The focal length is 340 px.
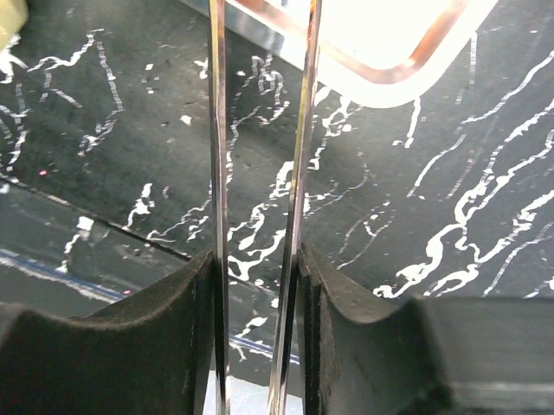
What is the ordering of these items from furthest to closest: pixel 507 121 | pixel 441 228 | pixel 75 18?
pixel 441 228, pixel 507 121, pixel 75 18

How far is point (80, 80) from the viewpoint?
0.622 ft

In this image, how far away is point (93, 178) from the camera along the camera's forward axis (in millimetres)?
223

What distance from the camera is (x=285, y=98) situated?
20.1 cm

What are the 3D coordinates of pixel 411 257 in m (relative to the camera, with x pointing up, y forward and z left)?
(-0.038, 0.274, -0.108)

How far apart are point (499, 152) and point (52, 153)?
0.292 m

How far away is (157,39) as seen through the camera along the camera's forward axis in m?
0.181

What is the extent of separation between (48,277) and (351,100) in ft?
0.858

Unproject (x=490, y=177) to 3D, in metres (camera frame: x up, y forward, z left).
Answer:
(0.023, 0.238, -0.150)

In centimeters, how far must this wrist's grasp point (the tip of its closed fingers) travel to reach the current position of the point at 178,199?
10.7

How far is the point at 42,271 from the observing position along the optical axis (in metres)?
0.263

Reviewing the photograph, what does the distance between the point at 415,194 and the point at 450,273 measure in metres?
0.093

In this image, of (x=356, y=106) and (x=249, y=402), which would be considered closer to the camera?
(x=356, y=106)

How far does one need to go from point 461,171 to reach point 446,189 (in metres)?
0.016

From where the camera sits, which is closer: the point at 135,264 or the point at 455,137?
the point at 455,137

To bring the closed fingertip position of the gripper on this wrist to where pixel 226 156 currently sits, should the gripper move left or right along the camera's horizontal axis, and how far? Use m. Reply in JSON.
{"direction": "left", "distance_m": 0.025}

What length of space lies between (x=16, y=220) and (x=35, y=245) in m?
0.023

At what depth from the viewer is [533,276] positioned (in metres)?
0.294

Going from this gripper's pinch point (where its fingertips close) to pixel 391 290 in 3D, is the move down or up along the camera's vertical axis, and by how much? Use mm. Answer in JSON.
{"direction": "down", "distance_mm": 52}

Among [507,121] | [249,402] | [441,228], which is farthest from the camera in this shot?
[249,402]

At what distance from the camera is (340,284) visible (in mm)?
94

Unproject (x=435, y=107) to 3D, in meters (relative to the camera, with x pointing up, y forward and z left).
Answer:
(0.064, 0.209, -0.098)

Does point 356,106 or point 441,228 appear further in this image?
point 441,228

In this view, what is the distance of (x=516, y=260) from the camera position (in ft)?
0.928

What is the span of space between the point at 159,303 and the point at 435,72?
0.612 feet

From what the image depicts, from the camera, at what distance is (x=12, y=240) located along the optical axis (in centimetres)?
24.9

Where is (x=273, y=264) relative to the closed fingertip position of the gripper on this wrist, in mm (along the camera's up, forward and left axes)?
(-26, 122, -4)
